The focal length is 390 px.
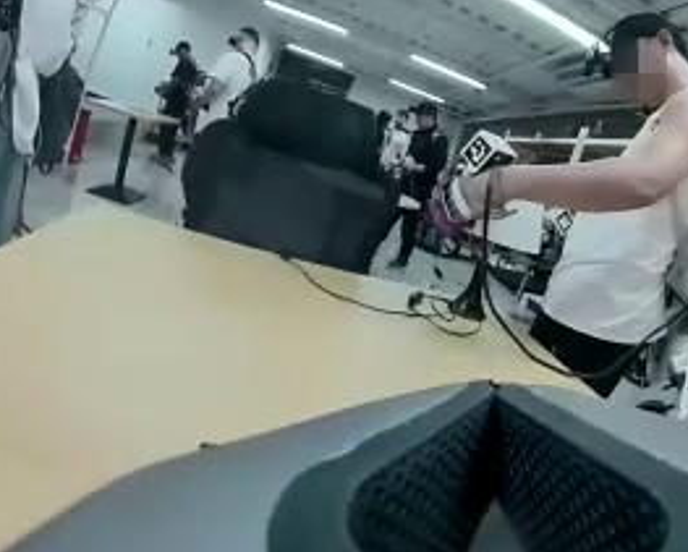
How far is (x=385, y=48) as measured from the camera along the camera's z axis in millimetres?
4862

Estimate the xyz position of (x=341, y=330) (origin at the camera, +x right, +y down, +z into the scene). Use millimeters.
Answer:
(-6, 91, 685)

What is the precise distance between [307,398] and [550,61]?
16.131ft

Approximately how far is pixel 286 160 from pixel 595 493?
0.99 m

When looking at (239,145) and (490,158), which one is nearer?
(490,158)

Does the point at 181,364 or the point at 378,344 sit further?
the point at 378,344

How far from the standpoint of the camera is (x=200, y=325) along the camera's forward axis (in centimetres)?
57.9

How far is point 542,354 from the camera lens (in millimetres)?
778

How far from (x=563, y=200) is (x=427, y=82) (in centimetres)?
499.7

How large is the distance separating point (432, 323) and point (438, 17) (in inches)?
172.85

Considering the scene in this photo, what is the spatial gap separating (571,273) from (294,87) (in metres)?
0.82

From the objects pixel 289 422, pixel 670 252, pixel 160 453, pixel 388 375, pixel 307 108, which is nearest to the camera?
pixel 160 453

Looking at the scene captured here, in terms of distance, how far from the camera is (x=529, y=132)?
4.44 m

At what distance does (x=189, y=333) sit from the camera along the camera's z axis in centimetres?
55.2

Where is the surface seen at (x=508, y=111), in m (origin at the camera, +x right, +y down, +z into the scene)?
(2.097, -2.184, 4.599)

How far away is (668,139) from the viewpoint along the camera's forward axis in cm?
50.8

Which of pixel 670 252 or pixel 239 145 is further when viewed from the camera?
pixel 239 145

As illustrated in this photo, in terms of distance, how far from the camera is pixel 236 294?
2.330ft

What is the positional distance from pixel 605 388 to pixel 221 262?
87.9 centimetres

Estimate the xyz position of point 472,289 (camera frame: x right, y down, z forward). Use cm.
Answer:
(30.0, 3.8, 92.2)

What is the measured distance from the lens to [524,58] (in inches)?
156.80

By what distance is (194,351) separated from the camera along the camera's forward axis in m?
0.52

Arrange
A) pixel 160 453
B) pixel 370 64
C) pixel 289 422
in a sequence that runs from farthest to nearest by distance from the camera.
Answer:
1. pixel 370 64
2. pixel 289 422
3. pixel 160 453
